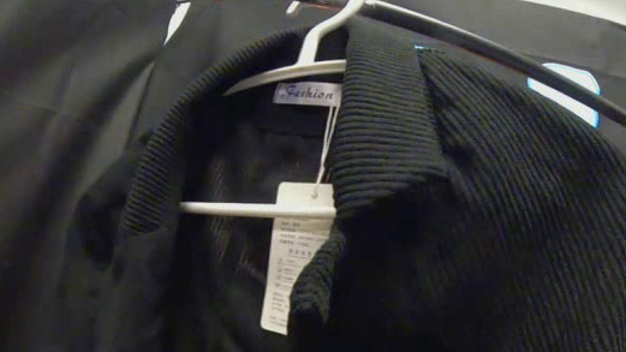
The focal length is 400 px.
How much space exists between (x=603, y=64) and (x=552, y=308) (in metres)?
1.11

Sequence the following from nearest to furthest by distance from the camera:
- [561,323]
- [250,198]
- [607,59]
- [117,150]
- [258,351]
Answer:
[561,323] < [258,351] < [250,198] < [607,59] < [117,150]

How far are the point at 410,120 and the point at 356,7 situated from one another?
0.15 m

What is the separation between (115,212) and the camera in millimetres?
290

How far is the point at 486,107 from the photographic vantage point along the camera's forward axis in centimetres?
16.0

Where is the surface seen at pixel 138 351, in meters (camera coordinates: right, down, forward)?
(-0.115, 0.114, 0.199)

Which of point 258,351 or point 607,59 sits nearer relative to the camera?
point 258,351

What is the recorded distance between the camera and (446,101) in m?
0.17

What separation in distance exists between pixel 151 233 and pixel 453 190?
7.06 inches

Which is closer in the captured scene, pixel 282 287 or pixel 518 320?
pixel 518 320

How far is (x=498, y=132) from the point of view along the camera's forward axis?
0.15 meters

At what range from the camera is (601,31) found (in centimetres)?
89.1

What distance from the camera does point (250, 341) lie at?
0.722 ft

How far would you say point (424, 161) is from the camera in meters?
0.14

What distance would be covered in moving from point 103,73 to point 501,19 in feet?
4.02

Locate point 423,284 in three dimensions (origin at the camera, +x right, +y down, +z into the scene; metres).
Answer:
(0.044, 0.050, 0.146)

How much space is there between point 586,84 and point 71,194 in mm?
1455

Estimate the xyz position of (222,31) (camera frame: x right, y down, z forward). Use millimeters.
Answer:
(-343, -588, 1273)

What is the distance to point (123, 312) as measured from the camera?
204 mm

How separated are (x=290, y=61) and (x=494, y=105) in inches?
6.03

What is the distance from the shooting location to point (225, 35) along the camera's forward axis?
126.0cm

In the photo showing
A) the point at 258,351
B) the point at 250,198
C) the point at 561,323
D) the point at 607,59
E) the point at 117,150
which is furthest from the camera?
the point at 117,150
